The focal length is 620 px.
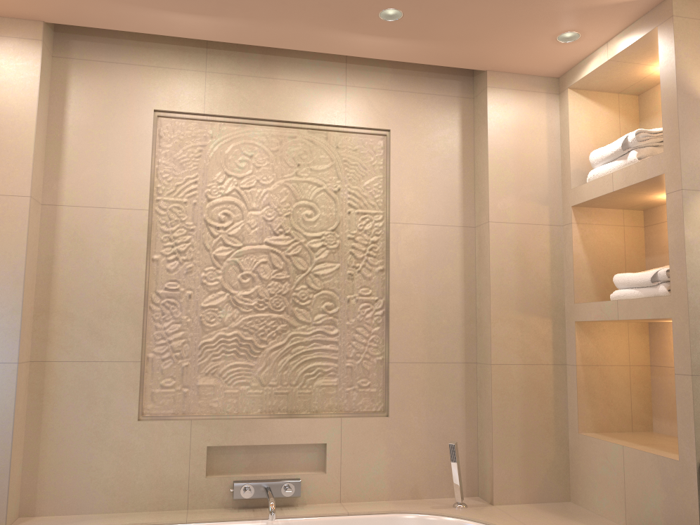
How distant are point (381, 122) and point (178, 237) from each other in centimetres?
107

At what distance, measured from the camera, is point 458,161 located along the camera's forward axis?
2997mm

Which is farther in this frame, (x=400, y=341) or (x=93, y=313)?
(x=400, y=341)

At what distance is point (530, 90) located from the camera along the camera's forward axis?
295 centimetres

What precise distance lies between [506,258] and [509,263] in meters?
0.03

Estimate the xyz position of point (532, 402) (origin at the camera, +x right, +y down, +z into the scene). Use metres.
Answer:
(0.81, 0.62, 2.78)

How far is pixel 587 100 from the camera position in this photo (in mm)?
2928

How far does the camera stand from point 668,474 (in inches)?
86.1

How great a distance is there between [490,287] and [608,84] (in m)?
1.09

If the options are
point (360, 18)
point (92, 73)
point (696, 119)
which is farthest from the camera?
point (92, 73)

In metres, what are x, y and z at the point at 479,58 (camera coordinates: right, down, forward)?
(0.58, -0.91, 2.79)

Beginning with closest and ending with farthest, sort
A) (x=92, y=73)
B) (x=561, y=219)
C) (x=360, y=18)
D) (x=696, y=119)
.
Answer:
(x=696, y=119) < (x=360, y=18) < (x=92, y=73) < (x=561, y=219)

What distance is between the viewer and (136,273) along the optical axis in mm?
2620

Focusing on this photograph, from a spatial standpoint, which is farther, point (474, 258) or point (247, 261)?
point (474, 258)

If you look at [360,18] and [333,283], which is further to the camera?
[333,283]

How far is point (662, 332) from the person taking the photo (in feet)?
9.10

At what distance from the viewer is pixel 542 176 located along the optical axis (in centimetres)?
292

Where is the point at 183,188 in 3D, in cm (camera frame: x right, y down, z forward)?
(-73, -33, 273)

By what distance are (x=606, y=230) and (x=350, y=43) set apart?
144 centimetres

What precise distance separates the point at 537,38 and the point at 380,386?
1642 mm

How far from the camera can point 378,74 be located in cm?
296

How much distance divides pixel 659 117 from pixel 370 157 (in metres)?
1.33

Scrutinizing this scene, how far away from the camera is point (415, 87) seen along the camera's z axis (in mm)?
2990
